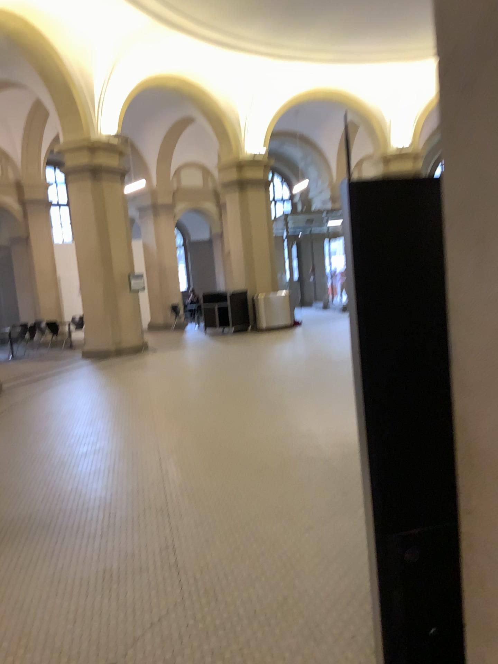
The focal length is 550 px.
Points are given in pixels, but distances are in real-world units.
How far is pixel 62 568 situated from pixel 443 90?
9.95ft

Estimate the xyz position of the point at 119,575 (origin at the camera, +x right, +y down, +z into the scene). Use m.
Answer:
(-0.70, 1.31, 2.94)

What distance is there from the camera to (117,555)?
317 cm

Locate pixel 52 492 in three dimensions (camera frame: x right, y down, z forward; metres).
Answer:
(-1.51, 1.24, 4.21)

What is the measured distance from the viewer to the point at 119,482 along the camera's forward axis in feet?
14.2

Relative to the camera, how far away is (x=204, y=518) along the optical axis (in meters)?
3.55

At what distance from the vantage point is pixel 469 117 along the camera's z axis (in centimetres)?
98

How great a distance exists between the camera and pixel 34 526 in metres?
3.65

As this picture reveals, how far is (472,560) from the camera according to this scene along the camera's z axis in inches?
44.2

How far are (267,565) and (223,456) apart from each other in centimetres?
187

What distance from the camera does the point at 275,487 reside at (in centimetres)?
398

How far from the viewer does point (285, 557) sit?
2.98 m

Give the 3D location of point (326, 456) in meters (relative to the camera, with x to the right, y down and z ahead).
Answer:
(0.64, 1.05, 4.58)

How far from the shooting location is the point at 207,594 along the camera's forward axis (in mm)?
2703
